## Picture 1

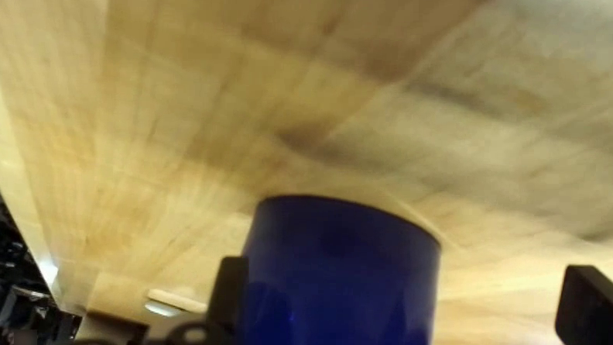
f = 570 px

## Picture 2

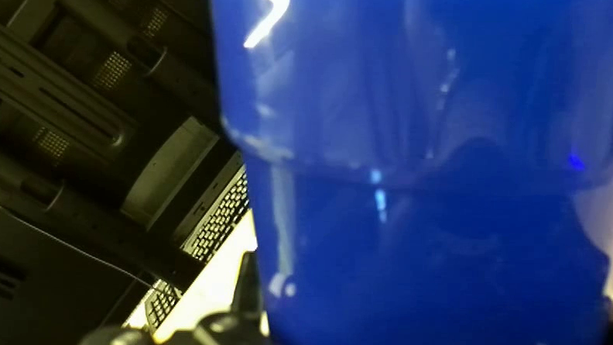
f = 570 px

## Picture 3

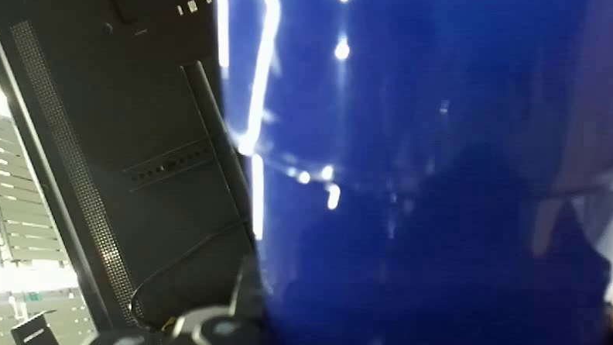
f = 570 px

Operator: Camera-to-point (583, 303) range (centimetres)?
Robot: 10.0
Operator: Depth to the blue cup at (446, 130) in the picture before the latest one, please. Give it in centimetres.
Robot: 8.3
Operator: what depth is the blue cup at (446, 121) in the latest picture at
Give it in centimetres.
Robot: 8.1
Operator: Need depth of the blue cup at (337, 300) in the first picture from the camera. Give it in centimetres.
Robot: 16.1
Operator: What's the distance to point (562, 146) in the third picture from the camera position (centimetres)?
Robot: 8.2
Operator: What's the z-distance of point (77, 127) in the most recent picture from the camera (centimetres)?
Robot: 95.4
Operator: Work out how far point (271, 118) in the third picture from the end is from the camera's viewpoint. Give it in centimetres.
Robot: 13.2
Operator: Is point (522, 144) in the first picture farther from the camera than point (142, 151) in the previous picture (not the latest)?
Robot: Nope.
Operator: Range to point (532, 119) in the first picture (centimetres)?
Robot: 10.6
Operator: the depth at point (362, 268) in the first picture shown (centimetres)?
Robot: 16.5
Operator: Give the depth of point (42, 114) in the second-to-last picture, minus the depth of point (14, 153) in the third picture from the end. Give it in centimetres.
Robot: 61.0
